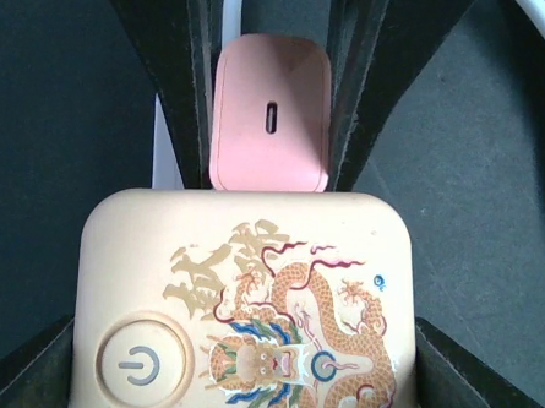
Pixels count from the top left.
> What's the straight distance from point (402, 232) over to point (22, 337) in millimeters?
140mm.
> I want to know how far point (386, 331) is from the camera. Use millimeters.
74mm.
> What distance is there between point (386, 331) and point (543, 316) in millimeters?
133mm.
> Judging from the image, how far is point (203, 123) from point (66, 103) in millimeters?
102mm.
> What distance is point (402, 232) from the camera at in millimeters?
77mm.
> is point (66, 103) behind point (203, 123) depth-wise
Yes.
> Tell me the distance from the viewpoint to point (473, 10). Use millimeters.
197mm.
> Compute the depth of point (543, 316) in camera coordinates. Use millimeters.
178mm.
